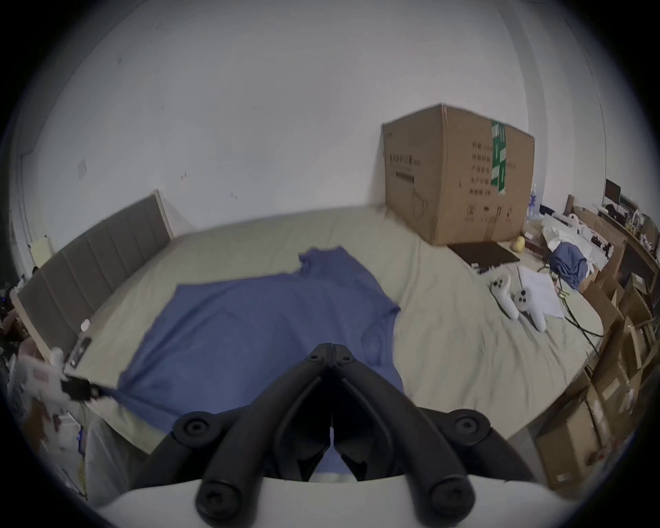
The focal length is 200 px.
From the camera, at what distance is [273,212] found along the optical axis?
1145mm

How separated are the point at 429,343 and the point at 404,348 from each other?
0.175 ft

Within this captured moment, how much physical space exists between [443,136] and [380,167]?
626 millimetres

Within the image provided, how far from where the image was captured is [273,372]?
300mm

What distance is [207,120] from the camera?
0.795 m

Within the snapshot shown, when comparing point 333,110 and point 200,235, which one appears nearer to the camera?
point 333,110

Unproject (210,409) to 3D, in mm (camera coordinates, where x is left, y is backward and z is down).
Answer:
(202, -230, 245)

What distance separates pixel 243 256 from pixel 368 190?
0.815 m

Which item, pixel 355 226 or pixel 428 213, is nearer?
pixel 428 213

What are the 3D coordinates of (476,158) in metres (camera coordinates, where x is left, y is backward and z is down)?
(-0.487, -0.466, -0.350)

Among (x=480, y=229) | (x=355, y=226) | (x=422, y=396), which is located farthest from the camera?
(x=355, y=226)

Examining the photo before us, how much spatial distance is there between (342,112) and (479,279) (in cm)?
103.0

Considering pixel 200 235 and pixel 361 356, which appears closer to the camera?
pixel 361 356

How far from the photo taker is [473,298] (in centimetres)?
39.9

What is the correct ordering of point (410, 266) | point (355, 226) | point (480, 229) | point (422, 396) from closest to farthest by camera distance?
point (422, 396) < point (410, 266) < point (480, 229) < point (355, 226)

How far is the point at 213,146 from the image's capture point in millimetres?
889

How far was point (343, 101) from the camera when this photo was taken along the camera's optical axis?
828 millimetres

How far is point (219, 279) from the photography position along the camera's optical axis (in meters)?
0.574

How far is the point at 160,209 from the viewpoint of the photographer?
995mm

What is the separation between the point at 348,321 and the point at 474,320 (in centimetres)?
28.5

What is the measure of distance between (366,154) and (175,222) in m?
1.360

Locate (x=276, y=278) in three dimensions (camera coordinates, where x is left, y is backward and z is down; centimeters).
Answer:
(15.2, -54.6, 4.1)

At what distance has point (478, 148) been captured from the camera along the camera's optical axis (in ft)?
1.462
